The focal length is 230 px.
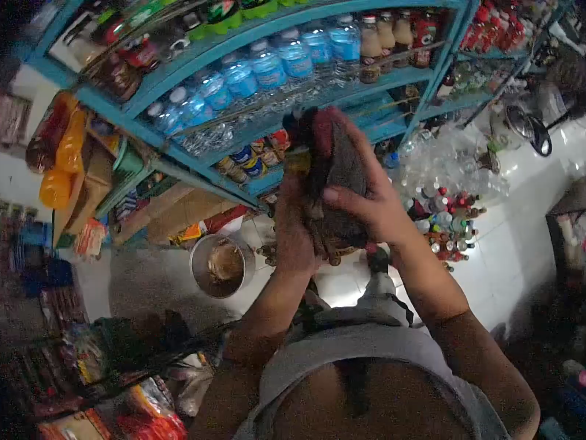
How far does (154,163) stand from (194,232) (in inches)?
31.30

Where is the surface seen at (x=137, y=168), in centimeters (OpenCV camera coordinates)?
(-37.0, -12.0, 43.0)

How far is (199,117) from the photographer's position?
0.405 meters

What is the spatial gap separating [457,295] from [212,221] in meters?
1.224

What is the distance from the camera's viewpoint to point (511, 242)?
907 millimetres

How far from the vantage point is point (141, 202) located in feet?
2.292

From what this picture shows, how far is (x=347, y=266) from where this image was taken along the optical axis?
3.588 feet

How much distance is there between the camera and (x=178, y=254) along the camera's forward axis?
46.34 inches

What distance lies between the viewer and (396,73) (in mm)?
457

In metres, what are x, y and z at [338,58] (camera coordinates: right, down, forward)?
(0.091, -0.357, 0.395)

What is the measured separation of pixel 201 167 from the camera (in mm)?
556

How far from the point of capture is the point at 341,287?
113.7cm

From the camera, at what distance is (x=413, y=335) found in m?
0.207

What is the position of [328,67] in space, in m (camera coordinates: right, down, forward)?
(0.073, -0.341, 0.414)
